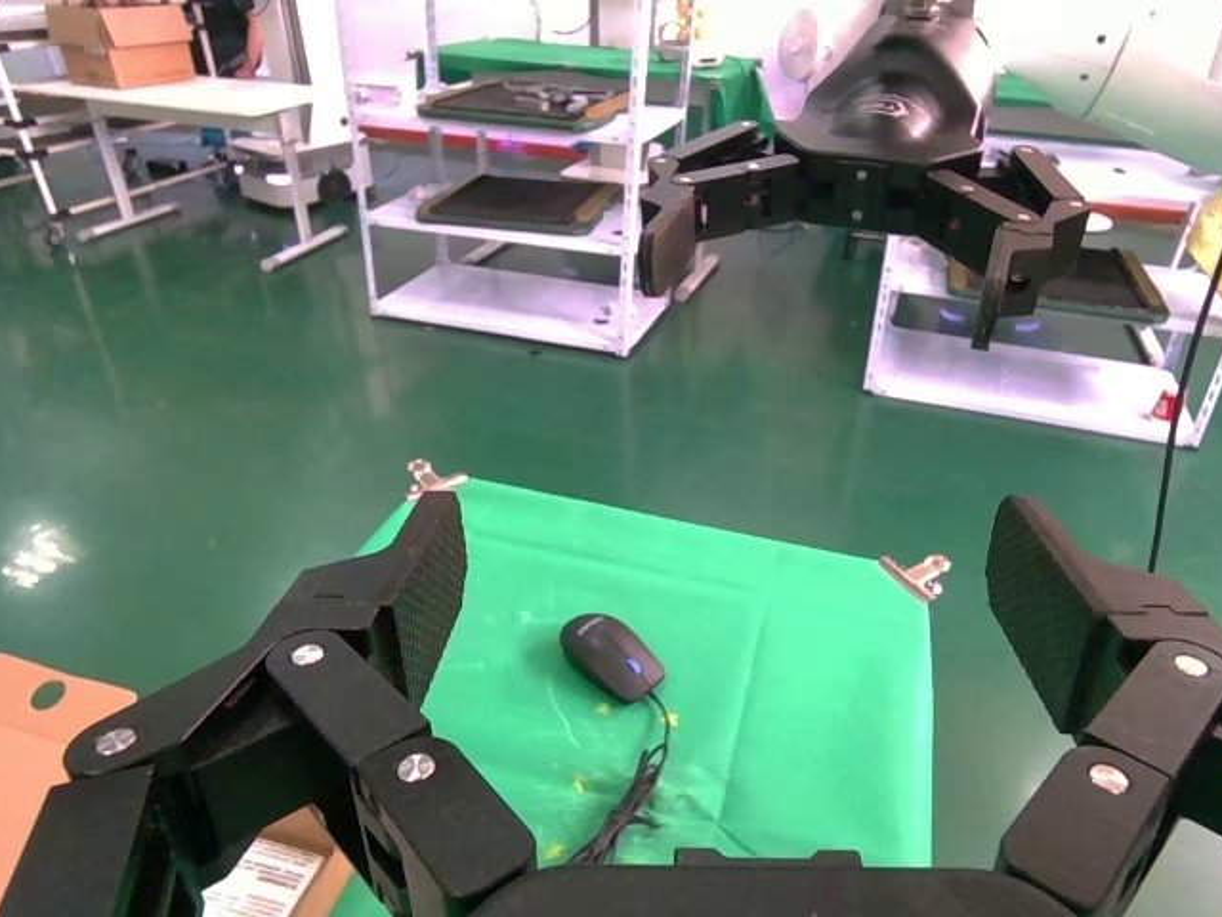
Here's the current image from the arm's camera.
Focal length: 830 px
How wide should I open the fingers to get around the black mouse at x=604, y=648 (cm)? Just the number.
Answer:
5.2
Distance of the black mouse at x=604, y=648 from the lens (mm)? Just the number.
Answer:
701
